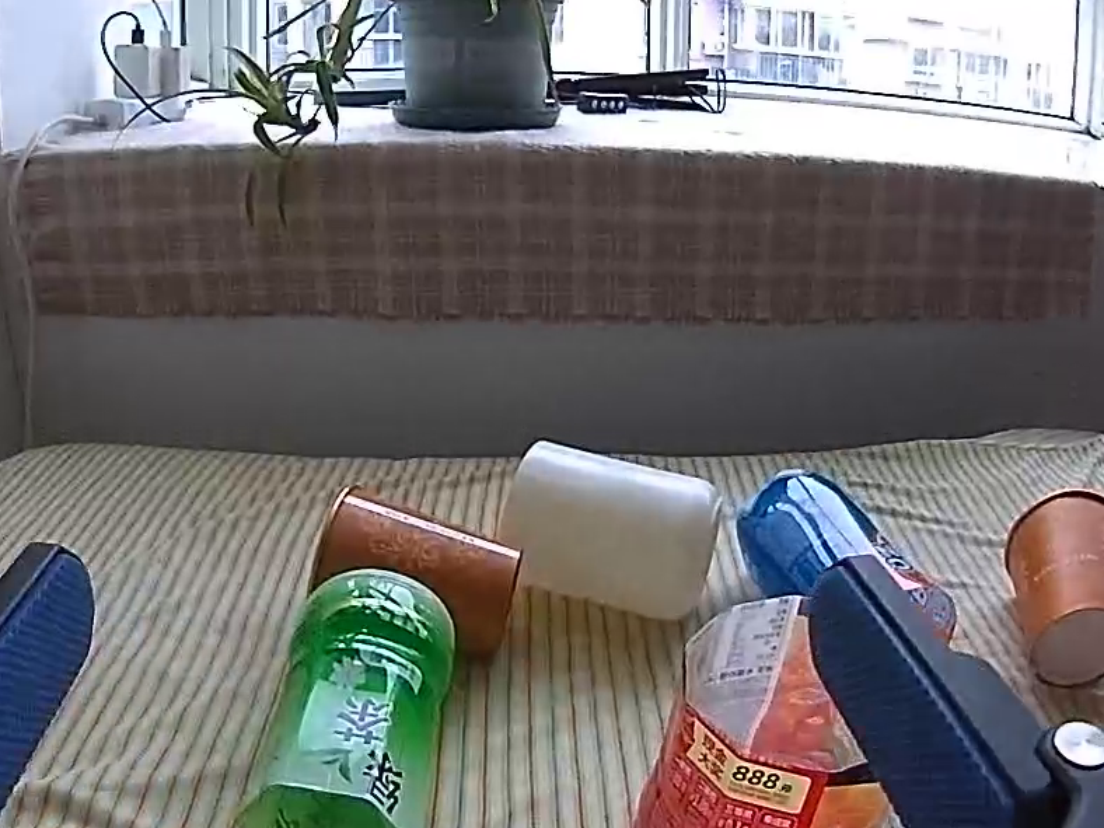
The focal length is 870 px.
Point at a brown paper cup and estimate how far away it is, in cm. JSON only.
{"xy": [421, 568], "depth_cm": 34.6}
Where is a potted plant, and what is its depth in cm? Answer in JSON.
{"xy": [477, 58], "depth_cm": 67.8}
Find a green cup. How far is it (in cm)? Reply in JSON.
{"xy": [357, 720], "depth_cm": 25.9}
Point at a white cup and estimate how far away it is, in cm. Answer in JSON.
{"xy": [607, 527], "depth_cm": 37.1}
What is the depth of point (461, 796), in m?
0.283
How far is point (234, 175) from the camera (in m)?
0.603
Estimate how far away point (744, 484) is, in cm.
51.0
